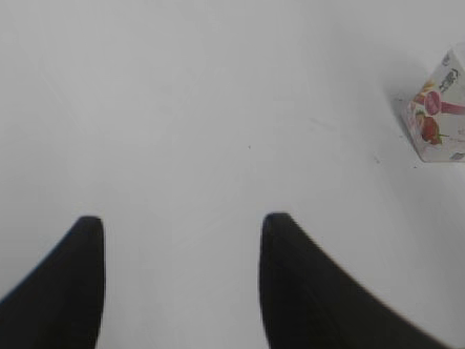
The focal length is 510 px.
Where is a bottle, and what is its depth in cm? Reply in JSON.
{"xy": [456, 113], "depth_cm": 38.7}
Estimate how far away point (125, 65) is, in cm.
48.5
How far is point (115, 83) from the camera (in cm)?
46.8
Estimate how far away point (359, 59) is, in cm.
50.8
